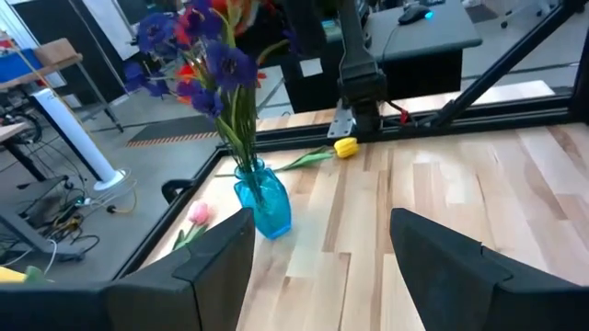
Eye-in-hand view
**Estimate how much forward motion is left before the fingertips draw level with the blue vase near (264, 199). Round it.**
30 cm along the approach axis.

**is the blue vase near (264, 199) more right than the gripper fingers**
no

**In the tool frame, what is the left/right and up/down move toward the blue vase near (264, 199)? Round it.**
Go 6 cm to the left and 14 cm down.

